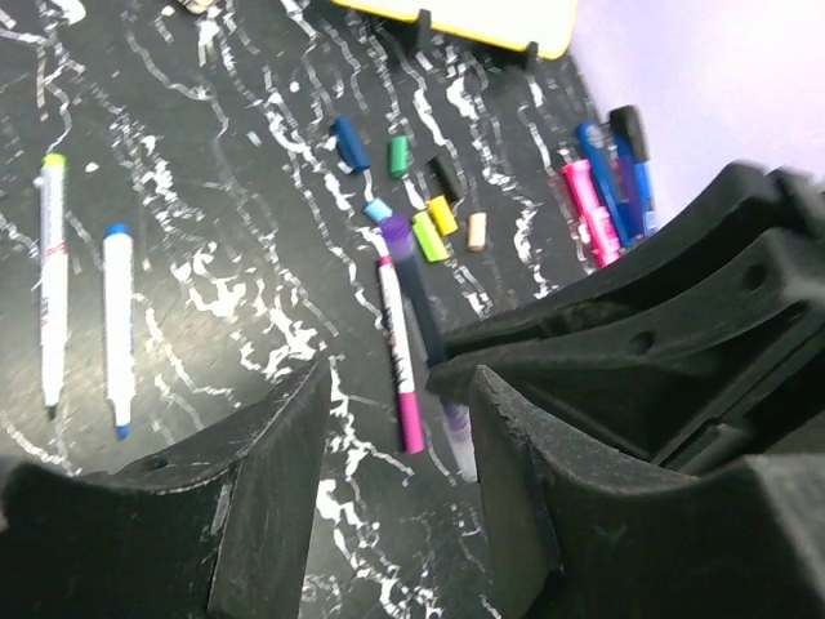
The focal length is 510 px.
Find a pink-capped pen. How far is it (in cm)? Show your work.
Position in the image: (396, 319)
Endpoints: (384, 255), (416, 451)
Span in pixels = sqrt((416 - 384)^2 + (451 - 255)^2) = 199 px
Physical span: about 14.0 cm
Distance from the camera = focal length * physical span / span in pixels = 510 * 14.0 / 199 = 35.9 cm
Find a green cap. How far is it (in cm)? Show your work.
Position in the image: (433, 248)
Endpoints: (417, 214), (439, 259)
Span in pixels = sqrt((439 - 417)^2 + (259 - 214)^2) = 50 px
Physical span: about 4.0 cm
Distance from the camera = focal length * physical span / span in pixels = 510 * 4.0 / 50 = 40.8 cm
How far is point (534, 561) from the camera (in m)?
0.076
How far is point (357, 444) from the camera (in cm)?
33.2
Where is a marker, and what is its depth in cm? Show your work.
Position in the image: (119, 258)
Endpoints: (117, 224), (121, 438)
Span in pixels = sqrt((121 - 117)^2 + (438 - 224)^2) = 214 px
Physical span: about 11.3 cm
Distance from the camera = focal length * physical span / span in pixels = 510 * 11.3 / 214 = 26.9 cm
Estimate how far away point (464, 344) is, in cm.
19.2
